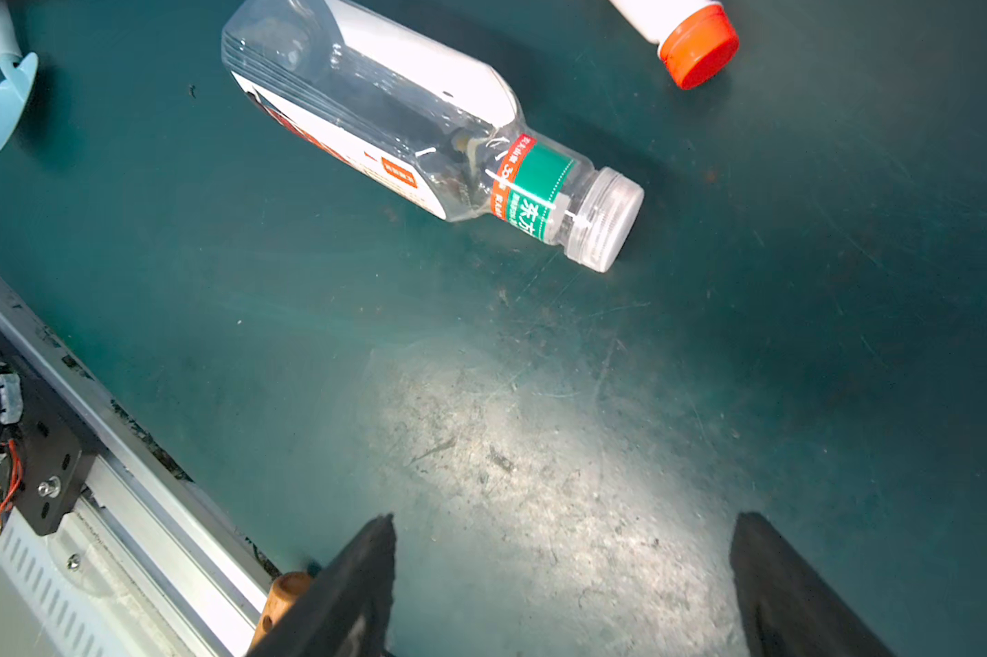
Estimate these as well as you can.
<question>To keep clear of the red cap at pixel (696, 50), which way should the gripper head, right or left, from the camera's view?</question>
<answer>left</answer>
<question>Sliding the red cap at pixel (696, 50) straight sideways out of the frame, which way is the longer trip, right or left?</question>
<answer>left</answer>
